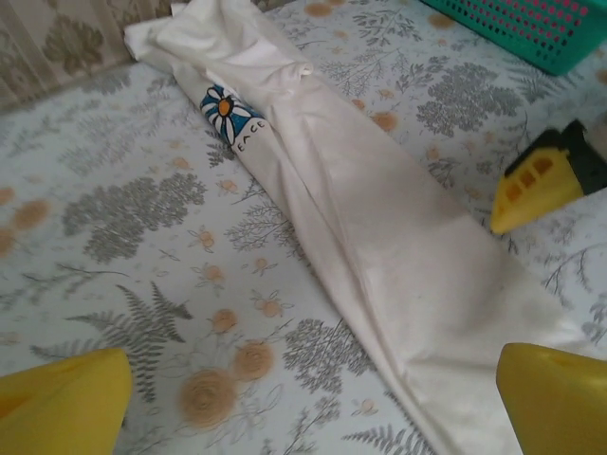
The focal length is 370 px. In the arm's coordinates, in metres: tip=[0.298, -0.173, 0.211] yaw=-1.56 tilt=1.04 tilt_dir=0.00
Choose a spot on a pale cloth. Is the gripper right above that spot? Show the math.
Pale cloth: pixel (432, 298)
Where the gripper would land: (307, 433)
Error right in the picture ≈ 0.107 m
Error up in the picture ≈ 0.100 m
Picture right, in the arm's axes = (cos(yaw), sin(yaw)) = (cos(-1.56), sin(-1.56)) = (0.011, -1.000)
Picture up, in the arm's axes = (-sin(yaw), cos(yaw)) = (1.000, 0.011)
Move = error right × picture right + error up × picture up = 0.107 × (0.011, -1.000) + 0.100 × (1.000, 0.011) = (0.101, -0.106) m
Target = tip + move = (0.298, -0.173) + (0.101, -0.106) = (0.399, -0.279) m
Distance to move = √(0.101² + (-0.106)²) = 0.146 m
Lined up (within 0.02 m)? 0.146 ≥ 0.02, so no
